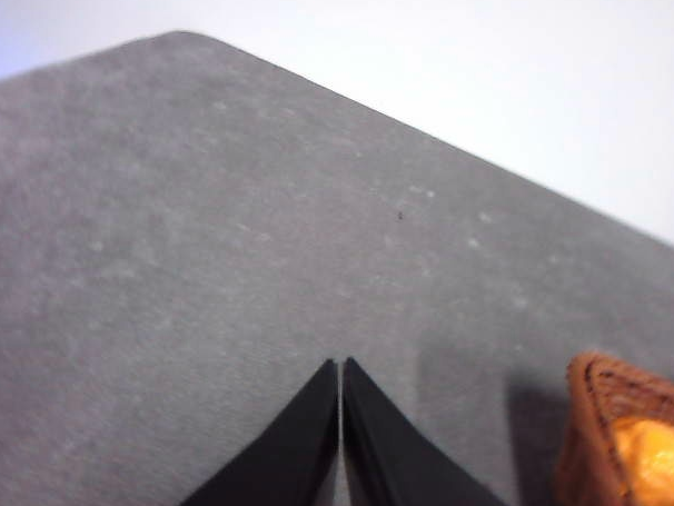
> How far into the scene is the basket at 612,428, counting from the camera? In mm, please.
234 mm
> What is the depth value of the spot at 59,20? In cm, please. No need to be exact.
74 cm
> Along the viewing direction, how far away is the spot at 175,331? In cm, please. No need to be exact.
27 cm
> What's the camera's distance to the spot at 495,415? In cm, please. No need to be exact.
32 cm
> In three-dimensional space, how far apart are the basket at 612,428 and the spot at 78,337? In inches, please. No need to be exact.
10 in
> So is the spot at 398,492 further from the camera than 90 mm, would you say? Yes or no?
No
